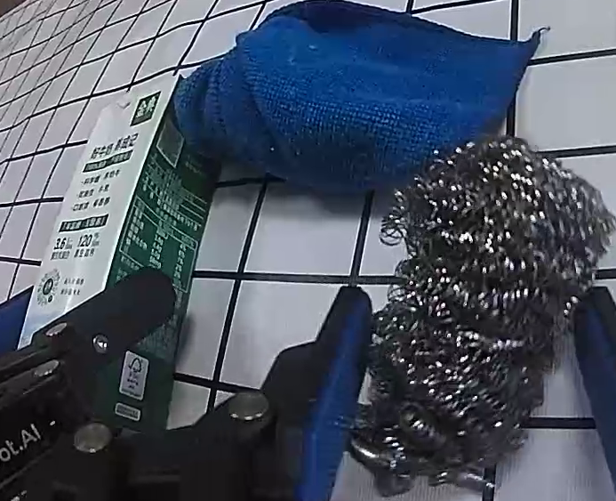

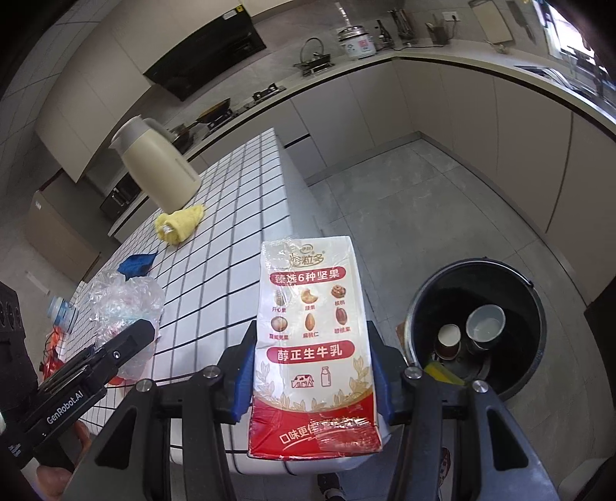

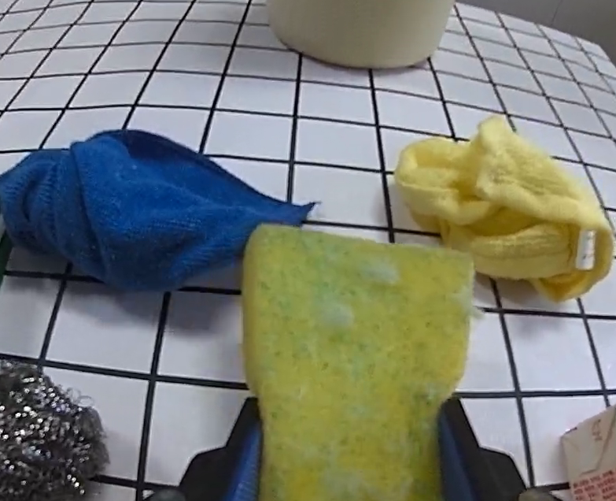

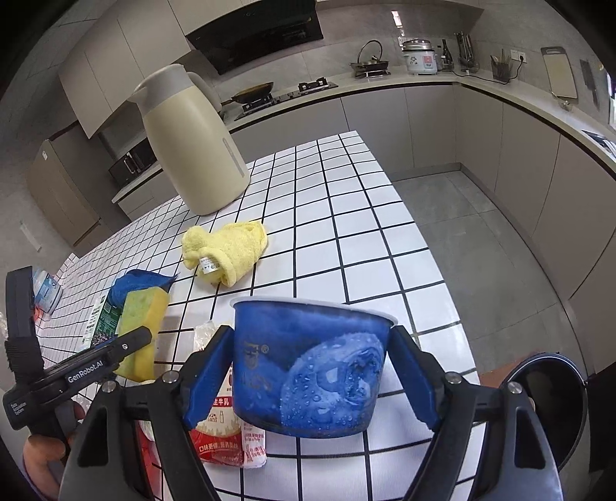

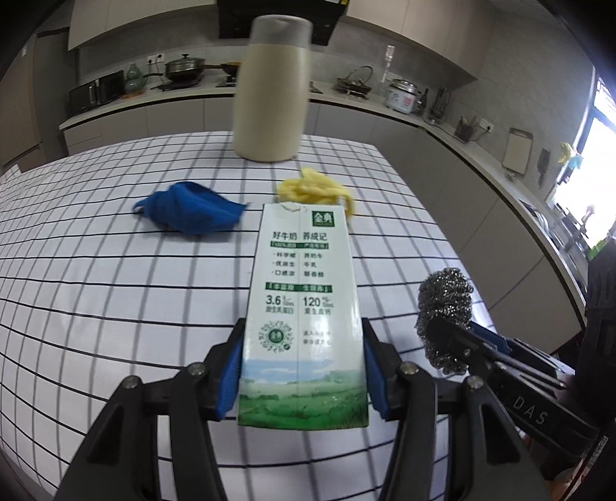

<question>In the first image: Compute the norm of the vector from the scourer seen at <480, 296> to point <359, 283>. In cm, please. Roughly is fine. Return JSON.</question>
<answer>{"result_cm": 7}</answer>
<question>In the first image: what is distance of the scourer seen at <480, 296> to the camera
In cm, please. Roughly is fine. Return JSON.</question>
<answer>{"result_cm": 10}</answer>
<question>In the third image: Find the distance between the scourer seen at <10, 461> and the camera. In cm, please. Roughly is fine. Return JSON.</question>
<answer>{"result_cm": 10}</answer>
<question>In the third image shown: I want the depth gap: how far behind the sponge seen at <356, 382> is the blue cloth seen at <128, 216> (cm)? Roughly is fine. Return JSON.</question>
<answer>{"result_cm": 4}</answer>
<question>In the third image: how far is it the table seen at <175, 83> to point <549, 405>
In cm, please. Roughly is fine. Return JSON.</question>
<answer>{"result_cm": 26}</answer>
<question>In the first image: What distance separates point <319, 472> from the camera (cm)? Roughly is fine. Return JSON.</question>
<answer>{"result_cm": 8}</answer>
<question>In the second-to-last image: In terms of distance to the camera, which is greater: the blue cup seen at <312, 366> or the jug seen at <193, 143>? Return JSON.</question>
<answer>{"result": "jug"}</answer>
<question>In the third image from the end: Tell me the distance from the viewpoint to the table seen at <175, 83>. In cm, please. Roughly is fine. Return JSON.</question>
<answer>{"result_cm": 27}</answer>
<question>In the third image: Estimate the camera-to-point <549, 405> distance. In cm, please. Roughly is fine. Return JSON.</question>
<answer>{"result_cm": 16}</answer>
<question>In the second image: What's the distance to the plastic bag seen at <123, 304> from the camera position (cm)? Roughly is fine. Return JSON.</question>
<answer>{"result_cm": 13}</answer>
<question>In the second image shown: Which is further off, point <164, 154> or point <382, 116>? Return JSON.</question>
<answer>{"result": "point <382, 116>"}</answer>
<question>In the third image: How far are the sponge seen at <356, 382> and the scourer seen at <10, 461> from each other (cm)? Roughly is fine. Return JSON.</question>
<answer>{"result_cm": 9}</answer>
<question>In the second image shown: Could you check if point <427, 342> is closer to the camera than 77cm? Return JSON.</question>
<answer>{"result": true}</answer>
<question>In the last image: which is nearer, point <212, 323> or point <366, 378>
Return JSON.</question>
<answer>{"result": "point <366, 378>"}</answer>
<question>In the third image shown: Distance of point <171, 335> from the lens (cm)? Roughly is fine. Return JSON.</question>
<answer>{"result_cm": 17}</answer>
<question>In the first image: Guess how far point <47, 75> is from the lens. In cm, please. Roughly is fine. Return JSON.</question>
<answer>{"result_cm": 41}</answer>
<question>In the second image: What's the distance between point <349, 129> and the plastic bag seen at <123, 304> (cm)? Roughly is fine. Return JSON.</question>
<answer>{"result_cm": 182}</answer>
